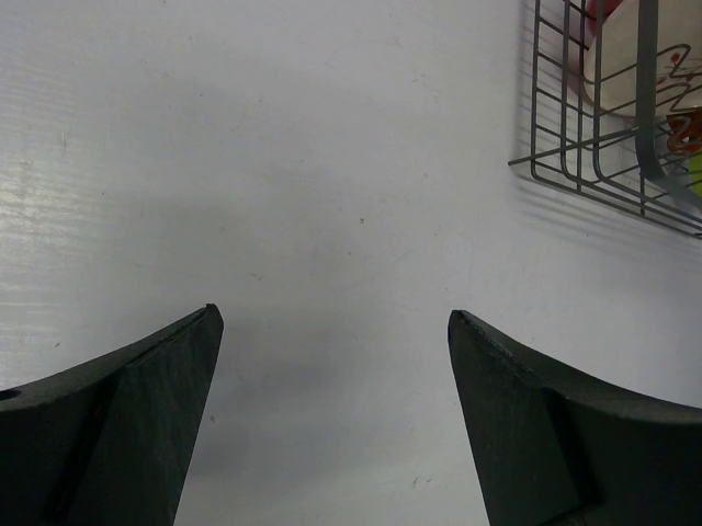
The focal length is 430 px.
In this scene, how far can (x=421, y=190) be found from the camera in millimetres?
294

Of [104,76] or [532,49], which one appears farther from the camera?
[532,49]

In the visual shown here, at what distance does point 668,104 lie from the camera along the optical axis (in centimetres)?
37.1

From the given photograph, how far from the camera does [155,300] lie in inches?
8.05

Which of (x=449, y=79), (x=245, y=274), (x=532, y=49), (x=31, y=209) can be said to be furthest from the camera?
(x=532, y=49)

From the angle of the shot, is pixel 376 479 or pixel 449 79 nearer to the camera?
pixel 376 479

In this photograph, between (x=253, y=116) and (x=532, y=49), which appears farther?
(x=532, y=49)

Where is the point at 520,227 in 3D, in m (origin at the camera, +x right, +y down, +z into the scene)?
(0.139, -0.031, 0.349)

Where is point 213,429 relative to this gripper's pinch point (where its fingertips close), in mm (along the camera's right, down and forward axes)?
(-63, 65, 68)

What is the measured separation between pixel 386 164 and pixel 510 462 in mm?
216

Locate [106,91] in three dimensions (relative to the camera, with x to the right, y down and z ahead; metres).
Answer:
(-0.112, -0.081, 0.196)

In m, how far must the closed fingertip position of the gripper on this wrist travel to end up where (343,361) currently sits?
0.116

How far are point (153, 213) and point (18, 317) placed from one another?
0.230ft

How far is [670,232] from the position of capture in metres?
0.492

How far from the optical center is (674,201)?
497 millimetres

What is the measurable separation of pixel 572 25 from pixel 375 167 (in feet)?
0.897

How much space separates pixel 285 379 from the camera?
0.238 meters

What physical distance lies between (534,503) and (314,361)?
177 mm

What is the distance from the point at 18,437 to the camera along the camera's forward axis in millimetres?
60

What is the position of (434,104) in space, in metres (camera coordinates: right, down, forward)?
(0.061, -0.114, 0.303)

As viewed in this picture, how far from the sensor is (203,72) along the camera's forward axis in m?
0.219

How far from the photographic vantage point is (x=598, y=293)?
0.409 m

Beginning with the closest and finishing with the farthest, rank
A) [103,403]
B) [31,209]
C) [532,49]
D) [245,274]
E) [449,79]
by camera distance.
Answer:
[103,403]
[31,209]
[245,274]
[449,79]
[532,49]

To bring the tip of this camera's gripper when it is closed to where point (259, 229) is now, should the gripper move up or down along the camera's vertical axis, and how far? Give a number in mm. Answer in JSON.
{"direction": "up", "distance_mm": 37}

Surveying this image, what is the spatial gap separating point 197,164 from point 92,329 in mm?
92

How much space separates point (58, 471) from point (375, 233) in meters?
0.221

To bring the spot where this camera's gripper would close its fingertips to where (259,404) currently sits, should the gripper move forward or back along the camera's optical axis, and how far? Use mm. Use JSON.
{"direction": "forward", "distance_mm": 81}
